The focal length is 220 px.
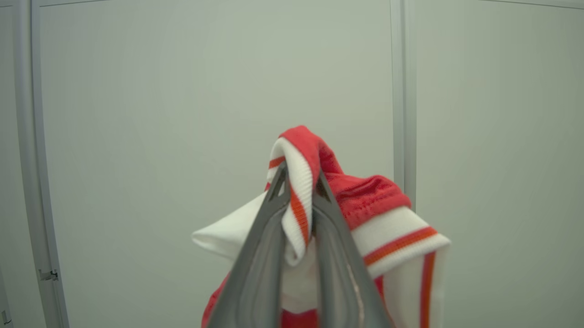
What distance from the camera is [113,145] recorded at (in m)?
0.457

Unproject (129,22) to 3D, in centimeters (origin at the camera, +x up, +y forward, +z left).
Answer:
(27.4, 43.8, 33.2)

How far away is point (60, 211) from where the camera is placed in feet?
1.518

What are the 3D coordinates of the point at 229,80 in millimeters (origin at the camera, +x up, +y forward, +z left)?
(152, 445, 126)

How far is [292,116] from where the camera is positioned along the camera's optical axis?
1.467 feet

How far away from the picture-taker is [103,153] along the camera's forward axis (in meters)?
0.457

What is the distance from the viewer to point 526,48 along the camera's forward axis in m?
0.441

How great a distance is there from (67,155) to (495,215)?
3.079 ft

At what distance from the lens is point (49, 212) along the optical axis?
0.461 m

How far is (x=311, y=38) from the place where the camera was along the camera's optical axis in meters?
0.439

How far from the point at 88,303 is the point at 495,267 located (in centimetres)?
93.2

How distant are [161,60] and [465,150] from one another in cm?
65.6

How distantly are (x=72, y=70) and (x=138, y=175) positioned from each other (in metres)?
0.261

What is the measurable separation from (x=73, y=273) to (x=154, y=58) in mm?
514

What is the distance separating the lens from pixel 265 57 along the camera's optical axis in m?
0.441

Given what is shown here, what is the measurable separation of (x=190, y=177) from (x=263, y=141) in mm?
171

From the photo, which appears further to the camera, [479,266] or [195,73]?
[479,266]

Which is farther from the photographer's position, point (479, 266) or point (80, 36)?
point (479, 266)

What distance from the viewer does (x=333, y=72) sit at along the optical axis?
443 mm

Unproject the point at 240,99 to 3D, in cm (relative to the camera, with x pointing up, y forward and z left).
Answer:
(11.6, 44.8, 10.5)
